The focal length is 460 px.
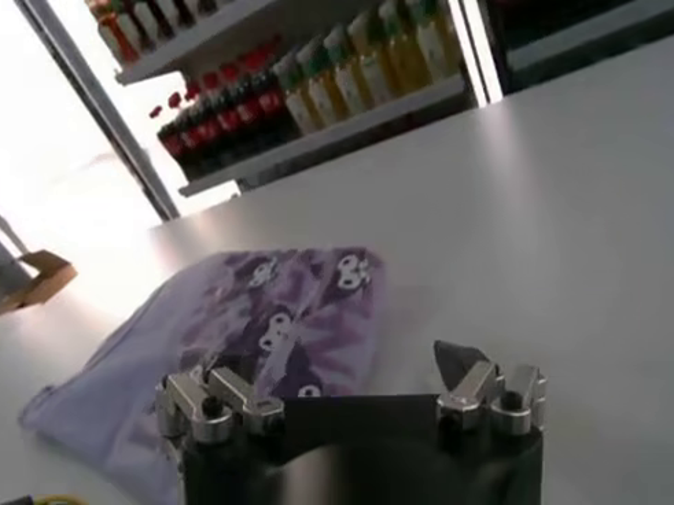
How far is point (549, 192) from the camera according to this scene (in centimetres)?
34.1

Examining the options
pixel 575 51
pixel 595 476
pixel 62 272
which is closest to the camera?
pixel 595 476

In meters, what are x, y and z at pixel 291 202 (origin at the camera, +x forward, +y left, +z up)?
(0.579, 0.058, 0.063)

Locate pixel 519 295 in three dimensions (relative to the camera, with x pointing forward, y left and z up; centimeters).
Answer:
(26.7, -10.7, -2.5)

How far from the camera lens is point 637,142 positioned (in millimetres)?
344

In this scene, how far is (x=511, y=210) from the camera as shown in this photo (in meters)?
0.343

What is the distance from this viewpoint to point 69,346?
20.46 inches

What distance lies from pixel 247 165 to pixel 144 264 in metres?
0.672

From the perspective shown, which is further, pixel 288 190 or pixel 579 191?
pixel 288 190

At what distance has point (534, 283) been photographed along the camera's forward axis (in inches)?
10.65

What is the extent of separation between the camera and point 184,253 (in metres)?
0.609

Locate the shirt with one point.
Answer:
(261, 323)

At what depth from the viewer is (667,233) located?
255 mm

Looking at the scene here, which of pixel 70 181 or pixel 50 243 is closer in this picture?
pixel 70 181

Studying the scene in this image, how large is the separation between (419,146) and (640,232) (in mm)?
310

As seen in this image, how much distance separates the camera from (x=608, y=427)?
0.184 meters

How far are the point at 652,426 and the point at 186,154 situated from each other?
4.390 feet

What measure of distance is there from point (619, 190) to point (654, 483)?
208 millimetres
